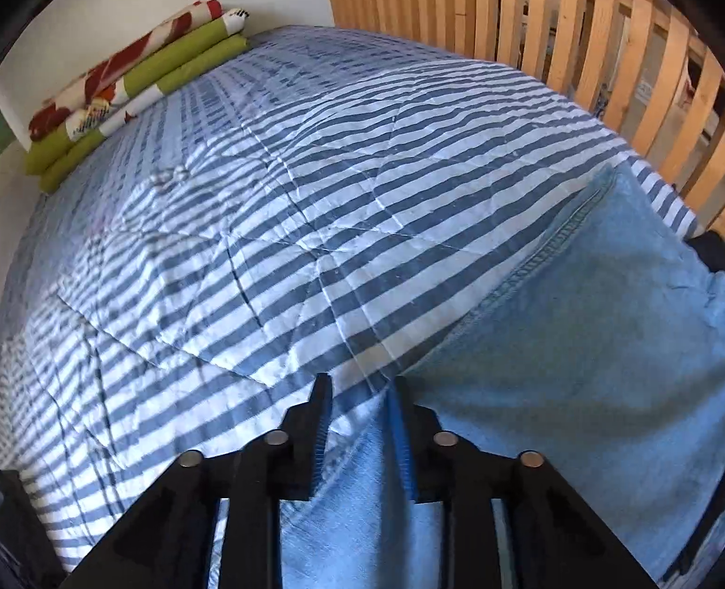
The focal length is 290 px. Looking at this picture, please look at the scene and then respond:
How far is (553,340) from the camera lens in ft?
0.485

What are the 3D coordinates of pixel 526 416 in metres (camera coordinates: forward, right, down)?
(0.130, 0.090, 0.066)

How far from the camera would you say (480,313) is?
159 millimetres

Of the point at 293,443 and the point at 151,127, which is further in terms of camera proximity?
the point at 151,127

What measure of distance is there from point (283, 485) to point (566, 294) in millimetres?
192

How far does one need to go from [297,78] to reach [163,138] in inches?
12.17

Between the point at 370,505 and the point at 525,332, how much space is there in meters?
0.135

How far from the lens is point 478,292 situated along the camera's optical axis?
165 millimetres

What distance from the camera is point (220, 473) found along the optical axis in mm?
65

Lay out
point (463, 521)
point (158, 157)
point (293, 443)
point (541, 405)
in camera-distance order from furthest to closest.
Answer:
point (158, 157) > point (541, 405) > point (293, 443) > point (463, 521)

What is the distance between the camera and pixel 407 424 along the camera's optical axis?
87 mm

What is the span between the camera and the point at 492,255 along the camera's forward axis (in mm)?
175

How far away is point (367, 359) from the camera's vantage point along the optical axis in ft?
0.511

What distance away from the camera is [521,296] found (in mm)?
160

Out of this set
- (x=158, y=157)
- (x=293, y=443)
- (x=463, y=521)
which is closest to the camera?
(x=463, y=521)

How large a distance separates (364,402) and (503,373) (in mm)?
78

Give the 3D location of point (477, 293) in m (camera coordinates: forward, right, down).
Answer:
(0.165, 0.069, -0.001)

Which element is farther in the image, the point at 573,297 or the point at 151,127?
the point at 151,127

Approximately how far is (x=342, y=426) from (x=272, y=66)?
2.566 ft

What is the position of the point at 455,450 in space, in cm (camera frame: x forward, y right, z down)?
(7.2, 2.7, 4.5)

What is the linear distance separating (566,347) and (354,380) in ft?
0.434

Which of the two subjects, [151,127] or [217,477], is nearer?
[217,477]

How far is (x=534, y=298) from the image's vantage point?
160 mm
